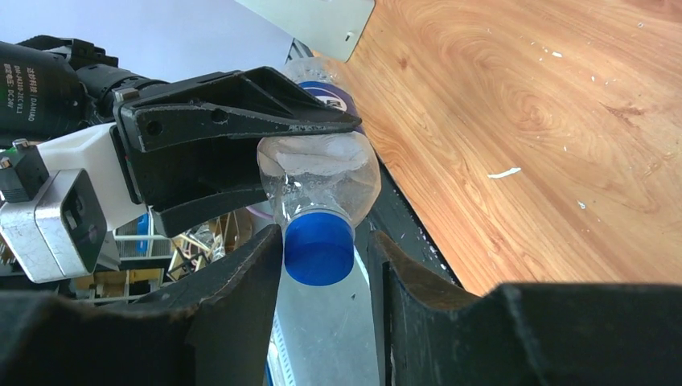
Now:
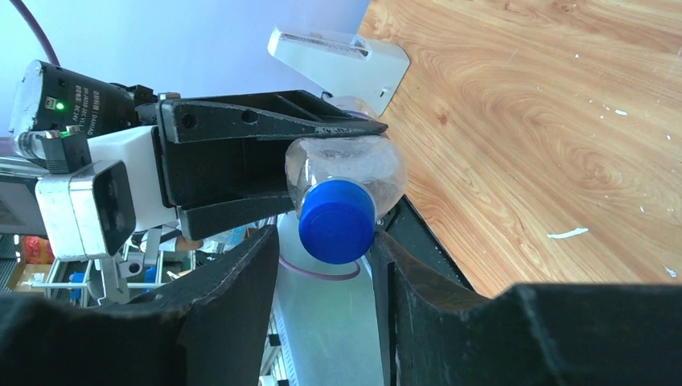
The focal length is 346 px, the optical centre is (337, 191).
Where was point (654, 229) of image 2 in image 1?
[572, 167]
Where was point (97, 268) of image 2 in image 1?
hidden
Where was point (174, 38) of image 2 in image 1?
out of view
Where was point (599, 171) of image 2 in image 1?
[534, 113]
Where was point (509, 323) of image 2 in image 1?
on the gripper
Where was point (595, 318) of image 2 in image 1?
on the gripper
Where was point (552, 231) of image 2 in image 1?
[492, 171]
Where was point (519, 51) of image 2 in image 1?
out of view
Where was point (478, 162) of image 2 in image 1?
[433, 106]
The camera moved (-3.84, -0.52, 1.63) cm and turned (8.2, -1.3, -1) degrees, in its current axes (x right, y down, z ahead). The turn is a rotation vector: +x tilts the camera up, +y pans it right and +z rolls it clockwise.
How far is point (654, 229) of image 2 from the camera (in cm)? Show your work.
Match in image 1: (572, 167)
Lens distortion: small
Without the rotation = (572, 167) rotated by (-8.2, 1.3, 1) degrees = (584, 221)
Shift in x = 584 − 654 = -70 px
Pixels from centre = 584 − 337 = 247 px
Depth = (focal length × move right − pixels from centre × move ahead) / shift = (346 × (-3.84) − 247 × 1.63) / (-70) = (-1328.64 − 402.61) / (-70) = -1731.25 / (-70) = 24.7 cm
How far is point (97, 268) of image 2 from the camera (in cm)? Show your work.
Match in image 1: hidden, so can't triangulate
Depth by eye ≈ 63.8 cm
